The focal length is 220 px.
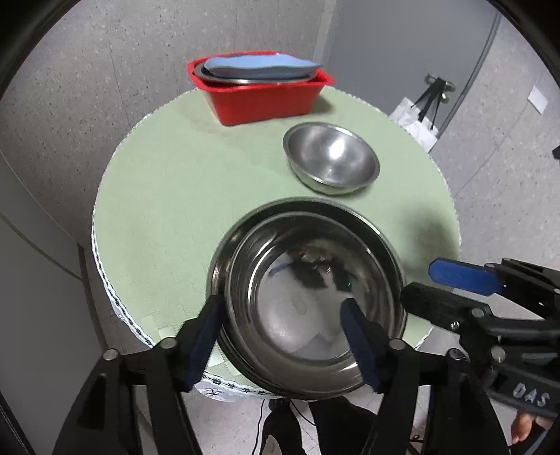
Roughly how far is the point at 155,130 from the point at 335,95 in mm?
377

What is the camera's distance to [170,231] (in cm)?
21.2

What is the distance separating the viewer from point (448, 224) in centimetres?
26.1

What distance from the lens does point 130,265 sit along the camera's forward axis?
191 mm

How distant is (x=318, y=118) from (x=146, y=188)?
299 millimetres

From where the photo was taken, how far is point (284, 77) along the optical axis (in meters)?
0.24

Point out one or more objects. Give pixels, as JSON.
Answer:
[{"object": "nested steel bowls", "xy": [308, 300]}]

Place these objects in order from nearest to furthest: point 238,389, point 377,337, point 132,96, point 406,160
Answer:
point 377,337 → point 238,389 → point 406,160 → point 132,96

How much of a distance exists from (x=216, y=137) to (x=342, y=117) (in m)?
0.23

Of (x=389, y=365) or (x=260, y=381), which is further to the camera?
(x=260, y=381)

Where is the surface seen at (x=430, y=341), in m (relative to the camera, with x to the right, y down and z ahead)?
(0.953, 0.635, 1.012)

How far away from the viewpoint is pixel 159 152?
26.6 centimetres

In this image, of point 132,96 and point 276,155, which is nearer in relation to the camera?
point 276,155

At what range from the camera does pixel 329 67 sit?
3.660ft

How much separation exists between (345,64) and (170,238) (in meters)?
1.47

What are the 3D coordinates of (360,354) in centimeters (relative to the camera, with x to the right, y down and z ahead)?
(3.5, 4.9, 7.9)

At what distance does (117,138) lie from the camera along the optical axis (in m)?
0.79

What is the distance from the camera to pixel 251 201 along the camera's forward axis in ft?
0.79
